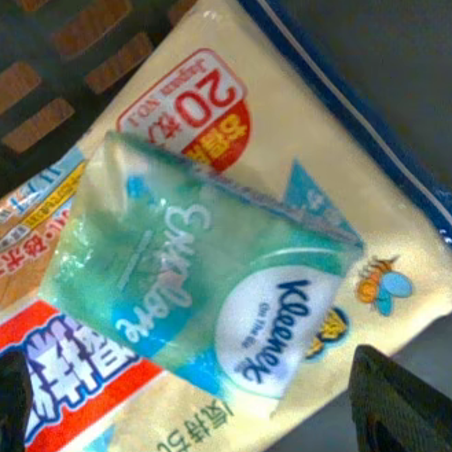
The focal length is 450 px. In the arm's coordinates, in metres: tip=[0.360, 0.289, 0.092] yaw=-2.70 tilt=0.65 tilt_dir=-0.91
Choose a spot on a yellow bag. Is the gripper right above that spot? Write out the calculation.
Yellow bag: at (410, 226)
Where the gripper would land: (200, 362)
Offset right in the image ≈ 0.060 m
Offset up in the image ≈ 0.039 m
Image right, in the arm's axes = (cos(yaw), sin(yaw)) = (cos(-2.70), sin(-2.70)) = (-0.904, -0.427)
Image up, in the arm's axes = (-sin(yaw), cos(yaw)) = (0.427, -0.904)
Move = offset right · image right + offset up · image up = 0.060 · (-0.904, -0.427) + 0.039 · (0.427, -0.904) = (-0.038, -0.061) m
New position = tip + move = (0.360, 0.289) + (-0.038, -0.061) = (0.322, 0.228) m
Distance to move = √((-0.038)² + (-0.061)²) = 0.072 m
Lined up (within 0.02 m)? 0.072 ≥ 0.02, so no
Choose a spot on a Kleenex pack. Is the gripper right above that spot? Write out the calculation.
Kleenex pack: at (206, 283)
Where the gripper would land: (200, 362)
Offset right in the image ≈ 0.002 m
Offset up in the image ≈ 0.020 m
Image right, in the arm's axes = (cos(yaw), sin(yaw)) = (cos(-2.70), sin(-2.70)) = (-0.904, -0.427)
Image up, in the arm's axes = (-sin(yaw), cos(yaw)) = (0.427, -0.904)
Move = offset right · image right + offset up · image up = 0.002 · (-0.904, -0.427) + 0.020 · (0.427, -0.904) = (0.007, -0.019) m
New position = tip + move = (0.360, 0.289) + (0.007, -0.019) = (0.367, 0.270) m
Distance to move = √(0.007² + (-0.019)²) = 0.02025 m
Lined up (within 0.02 m)? 0.02025 ≥ 0.02, so no
